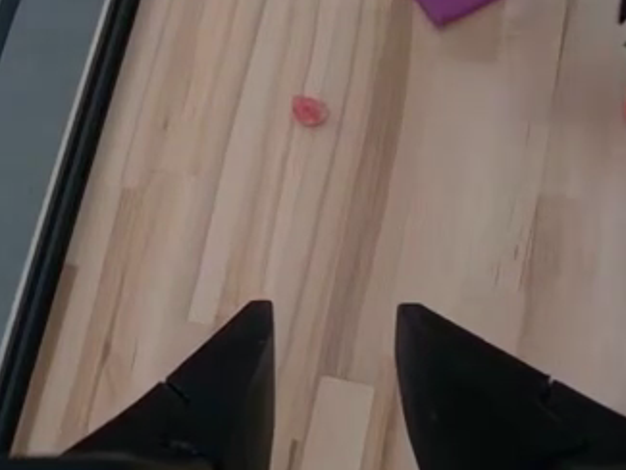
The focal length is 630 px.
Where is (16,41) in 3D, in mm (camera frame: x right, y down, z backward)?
(-845, -551, -1716)

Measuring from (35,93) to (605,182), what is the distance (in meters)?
1.57

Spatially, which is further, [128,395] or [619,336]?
[128,395]

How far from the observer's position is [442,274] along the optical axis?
475 mm

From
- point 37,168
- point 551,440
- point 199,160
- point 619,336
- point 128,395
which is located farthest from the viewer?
point 37,168

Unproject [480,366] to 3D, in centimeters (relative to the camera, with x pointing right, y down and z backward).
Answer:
(2.1, 1.7, -8.0)

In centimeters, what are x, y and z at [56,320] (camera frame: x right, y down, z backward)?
(-22.6, 7.5, -53.6)

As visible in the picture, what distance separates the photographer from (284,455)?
46.9 centimetres

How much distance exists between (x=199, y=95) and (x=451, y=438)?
0.52m

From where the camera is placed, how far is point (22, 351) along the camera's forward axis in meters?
0.52

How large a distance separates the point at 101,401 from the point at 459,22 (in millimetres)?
433

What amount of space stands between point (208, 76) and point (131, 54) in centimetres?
8.8

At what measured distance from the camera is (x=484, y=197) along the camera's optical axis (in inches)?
18.98

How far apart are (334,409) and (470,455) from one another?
0.40 m

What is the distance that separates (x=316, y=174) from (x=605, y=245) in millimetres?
222

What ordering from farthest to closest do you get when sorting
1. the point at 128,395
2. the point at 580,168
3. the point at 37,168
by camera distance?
the point at 37,168, the point at 128,395, the point at 580,168

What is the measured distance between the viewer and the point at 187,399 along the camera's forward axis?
0.07 metres

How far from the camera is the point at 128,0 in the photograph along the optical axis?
23.27 inches

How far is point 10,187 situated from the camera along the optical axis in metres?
1.59

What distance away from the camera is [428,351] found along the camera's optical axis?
0.09 meters

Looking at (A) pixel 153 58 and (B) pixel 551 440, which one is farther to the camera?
(A) pixel 153 58

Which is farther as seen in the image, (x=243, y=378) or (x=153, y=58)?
(x=153, y=58)

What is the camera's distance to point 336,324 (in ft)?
1.59
